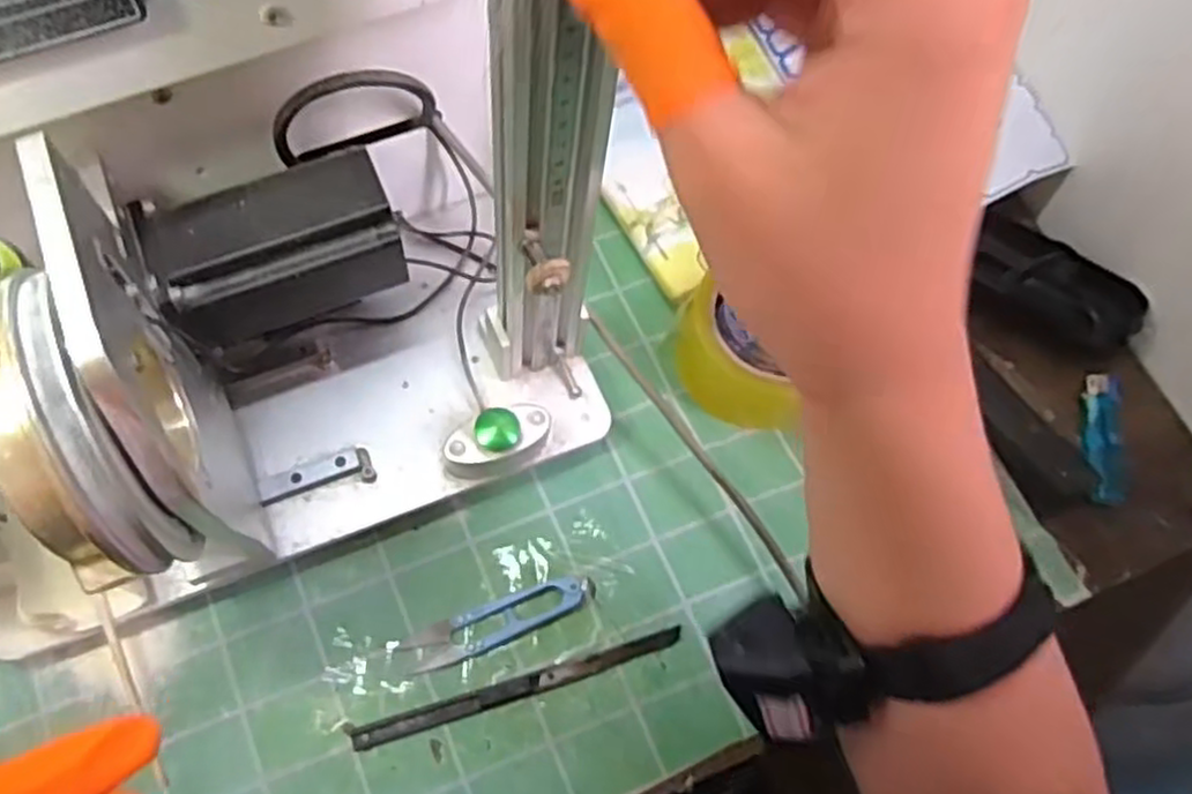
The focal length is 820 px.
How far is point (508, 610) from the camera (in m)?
0.432
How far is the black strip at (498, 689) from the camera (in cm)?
43.0
